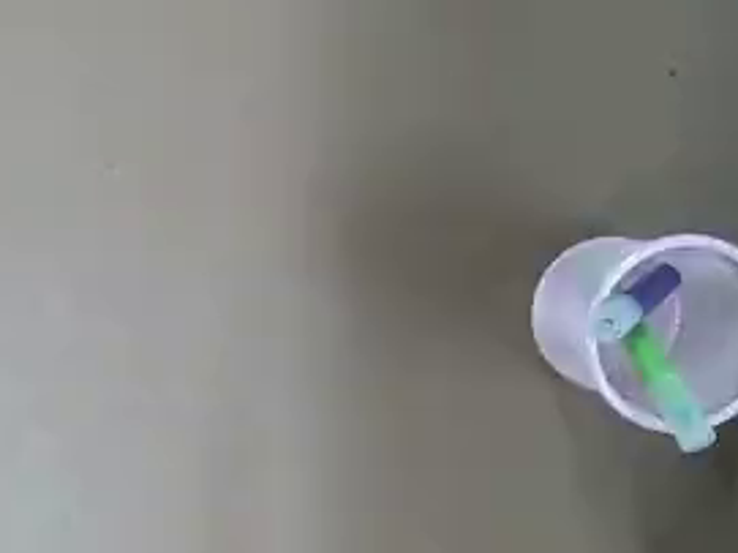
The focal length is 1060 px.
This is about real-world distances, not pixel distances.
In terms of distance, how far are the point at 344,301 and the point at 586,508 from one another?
18.0 centimetres

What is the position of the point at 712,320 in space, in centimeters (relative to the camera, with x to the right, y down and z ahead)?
(16.6, 2.2, 54.0)

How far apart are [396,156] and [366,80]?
4.2 cm

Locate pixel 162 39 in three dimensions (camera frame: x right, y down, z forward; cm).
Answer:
(-10.7, -12.1, 54.3)

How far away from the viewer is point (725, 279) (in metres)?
0.52

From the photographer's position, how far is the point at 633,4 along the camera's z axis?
1.901ft

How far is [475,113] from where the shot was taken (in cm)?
57.2

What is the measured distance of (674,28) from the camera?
584mm

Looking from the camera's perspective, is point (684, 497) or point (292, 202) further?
point (684, 497)

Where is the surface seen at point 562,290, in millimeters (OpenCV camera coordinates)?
(95, 8, 546)

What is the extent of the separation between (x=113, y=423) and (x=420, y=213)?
0.20 m

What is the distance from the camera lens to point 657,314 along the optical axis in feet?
1.85

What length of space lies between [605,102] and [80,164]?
0.28 m

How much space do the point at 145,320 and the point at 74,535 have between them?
12.6 centimetres

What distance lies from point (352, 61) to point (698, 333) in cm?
22.2

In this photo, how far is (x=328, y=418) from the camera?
0.57 m

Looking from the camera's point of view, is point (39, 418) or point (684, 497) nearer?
point (39, 418)

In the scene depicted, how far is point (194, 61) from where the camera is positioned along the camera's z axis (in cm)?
54.6

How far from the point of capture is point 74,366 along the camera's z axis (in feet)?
1.80

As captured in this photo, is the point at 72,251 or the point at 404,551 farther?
the point at 404,551

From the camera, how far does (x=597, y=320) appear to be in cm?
50.0
